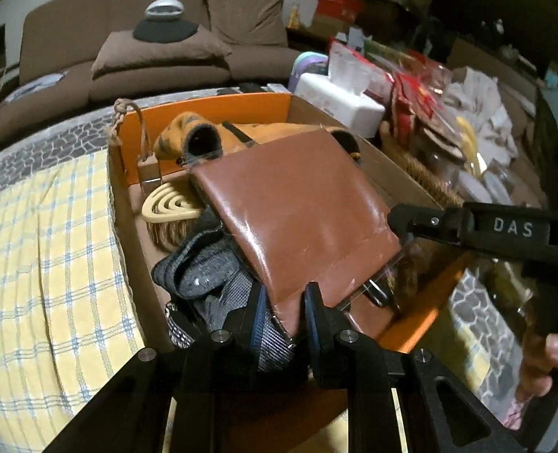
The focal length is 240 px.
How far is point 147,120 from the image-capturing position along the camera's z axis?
21.9cm

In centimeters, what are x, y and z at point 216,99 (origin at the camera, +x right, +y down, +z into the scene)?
(-7.5, -14.9, 25.2)

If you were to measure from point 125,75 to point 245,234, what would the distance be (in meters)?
0.942

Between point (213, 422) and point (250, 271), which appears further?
point (250, 271)

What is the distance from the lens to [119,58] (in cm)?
57.7

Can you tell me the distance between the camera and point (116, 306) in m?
0.166

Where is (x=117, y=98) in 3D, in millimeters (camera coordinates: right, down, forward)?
(-620, -488, 680)

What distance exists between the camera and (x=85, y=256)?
186 mm

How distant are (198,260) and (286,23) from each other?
6.205ft

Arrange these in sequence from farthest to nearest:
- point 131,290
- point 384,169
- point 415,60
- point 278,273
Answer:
1. point 415,60
2. point 384,169
3. point 278,273
4. point 131,290

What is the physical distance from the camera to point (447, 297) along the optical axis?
0.123 m

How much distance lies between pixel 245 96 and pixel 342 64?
0.823ft

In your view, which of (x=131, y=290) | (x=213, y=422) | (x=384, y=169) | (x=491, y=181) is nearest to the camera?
(x=213, y=422)

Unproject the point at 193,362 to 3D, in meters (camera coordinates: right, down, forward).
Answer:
(-0.026, 0.041, 0.062)

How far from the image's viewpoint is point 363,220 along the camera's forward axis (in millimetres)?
153

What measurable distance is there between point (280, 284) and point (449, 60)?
206.0 centimetres

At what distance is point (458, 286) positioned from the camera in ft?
0.843

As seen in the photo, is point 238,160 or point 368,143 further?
point 368,143

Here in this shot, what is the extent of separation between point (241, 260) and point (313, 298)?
0.170 feet

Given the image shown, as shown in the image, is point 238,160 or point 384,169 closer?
point 238,160

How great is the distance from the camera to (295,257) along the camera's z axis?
128mm

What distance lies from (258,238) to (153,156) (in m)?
0.173

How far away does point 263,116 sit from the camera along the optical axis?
12.04 inches
